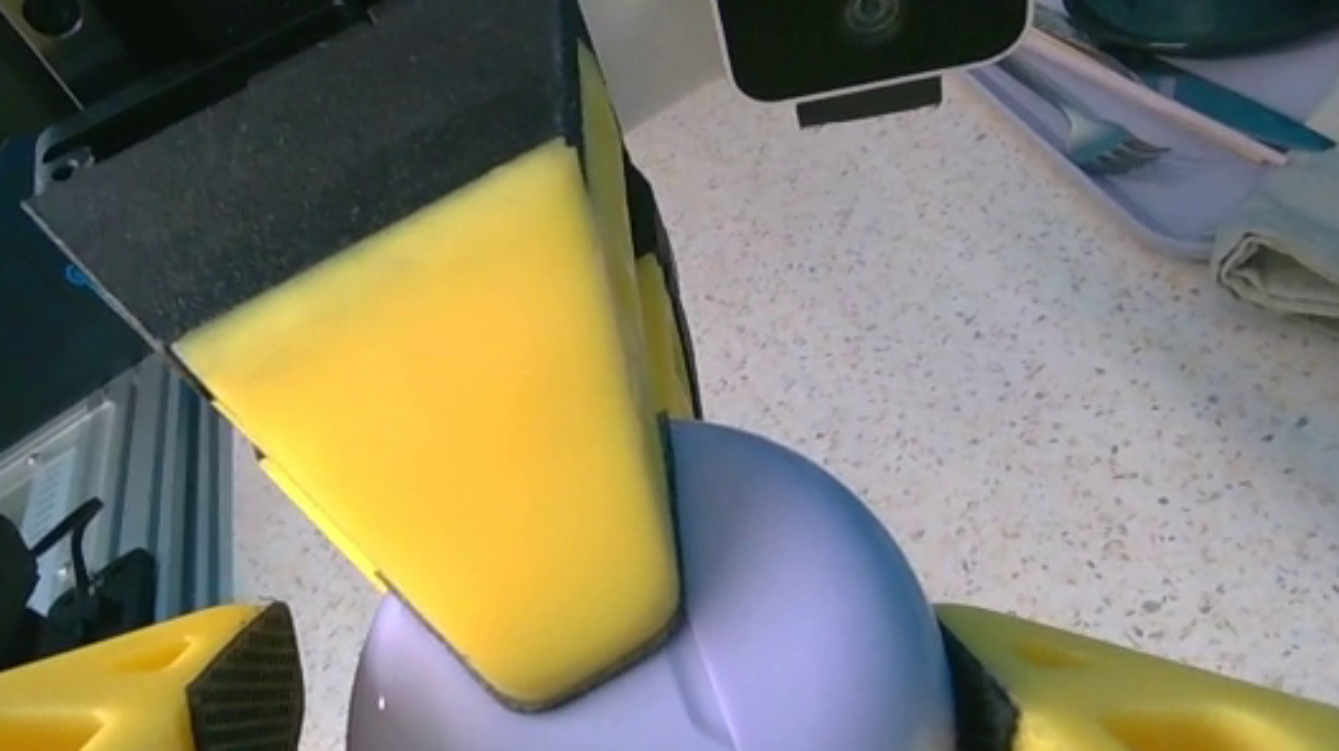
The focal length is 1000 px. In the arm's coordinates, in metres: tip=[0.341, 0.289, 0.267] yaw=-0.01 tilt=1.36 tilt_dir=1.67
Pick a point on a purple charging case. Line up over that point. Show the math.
Purple charging case: pixel (652, 683)
Going straight down, the gripper lands at: (591, 655)
Offset right in the picture ~ 0.011 m
Offset up in the picture ~ -0.011 m
Picture right, in the arm's axes = (cos(yaw), sin(yaw)) = (cos(-0.01), sin(-0.01)) = (1.000, -0.010)
Picture up, in the arm's axes = (-sin(yaw), cos(yaw)) = (0.010, 1.000)
Move = offset right * picture right + offset up * picture up = 0.011 * (1.000, -0.010) + (-0.011) * (0.010, 1.000) = (0.011, -0.011) m
Target = tip + move = (0.341, 0.289) + (0.011, -0.011) = (0.352, 0.278) m
Distance to move = sqrt(0.011**2 + (-0.011)**2) = 0.016 m
Lined up before moving (within 0.02 m)? 0.016 < 0.02, so yes
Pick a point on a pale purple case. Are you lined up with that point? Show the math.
Pale purple case: pixel (777, 683)
Going straight down, the gripper lands at: (591, 655)
Offset right in the picture ~ 0.020 m
Offset up in the picture ~ -0.013 m
Picture right, in the arm's axes = (cos(yaw), sin(yaw)) = (cos(-0.01), sin(-0.01)) = (1.000, -0.010)
Picture up, in the arm's axes = (-sin(yaw), cos(yaw)) = (0.010, 1.000)
Move = offset right * picture right + offset up * picture up = 0.020 * (1.000, -0.010) + (-0.013) * (0.010, 1.000) = (0.020, -0.013) m
Target = tip + move = (0.341, 0.289) + (0.020, -0.013) = (0.361, 0.276) m
Distance to move = sqrt(0.020**2 + (-0.013)**2) = 0.024 m
Lined up (within 0.02 m)? 0.024 >= 0.02, so no
